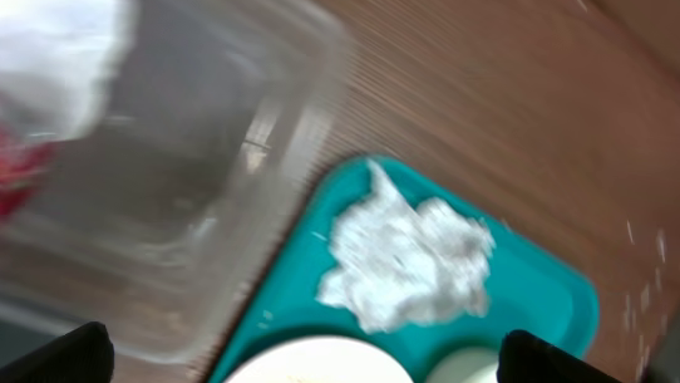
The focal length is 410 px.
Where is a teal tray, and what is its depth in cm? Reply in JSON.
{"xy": [545, 304], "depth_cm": 37.7}
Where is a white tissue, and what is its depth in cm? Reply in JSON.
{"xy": [408, 276], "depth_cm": 32.1}
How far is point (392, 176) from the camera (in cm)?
31.5
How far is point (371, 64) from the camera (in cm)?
30.1
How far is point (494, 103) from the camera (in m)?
0.33
